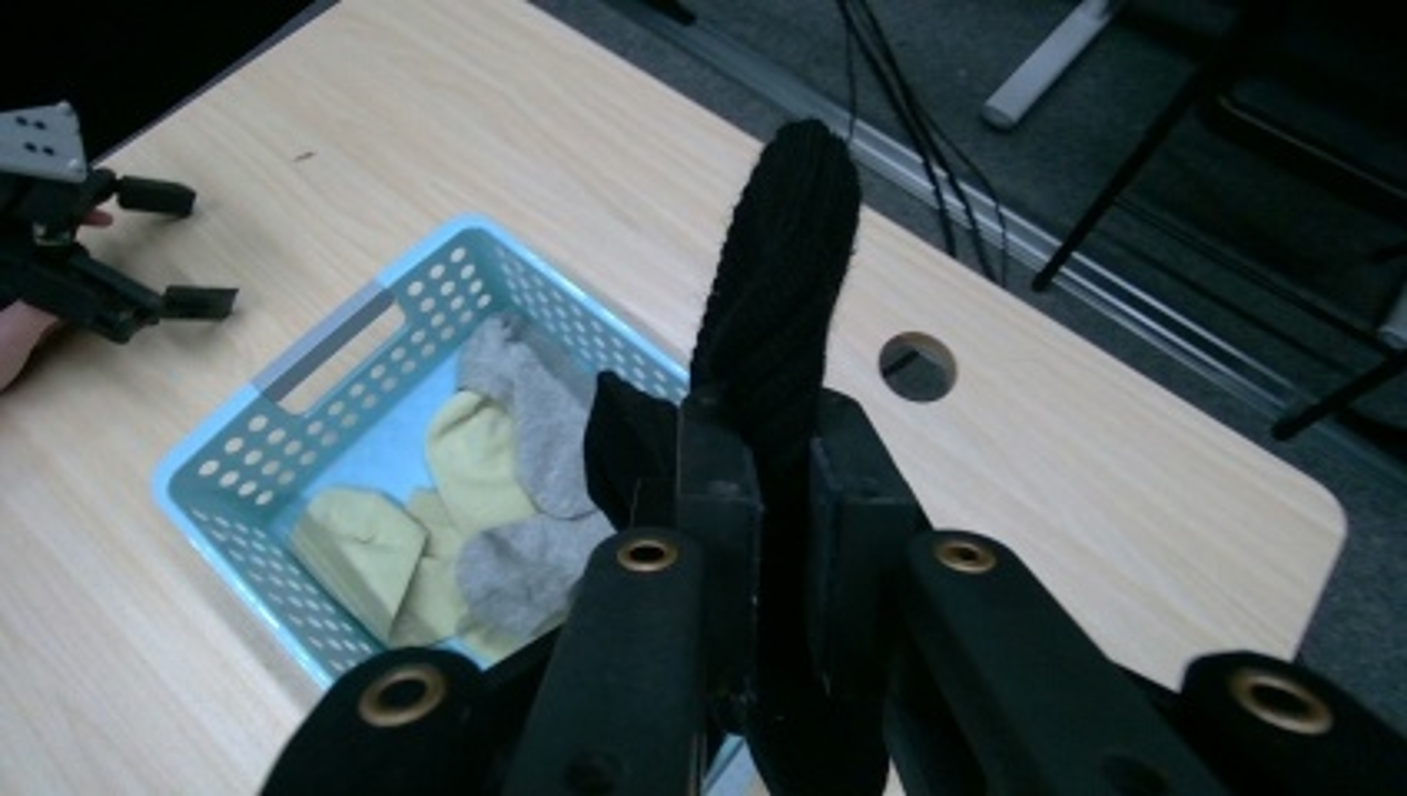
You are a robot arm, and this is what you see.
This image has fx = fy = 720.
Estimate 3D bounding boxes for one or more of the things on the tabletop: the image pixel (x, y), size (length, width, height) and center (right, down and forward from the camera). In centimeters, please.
- light blue plastic basket: [240, 482], [21.8, 15.4, 8.3], [-14.2, 2.4, 38.7] cm

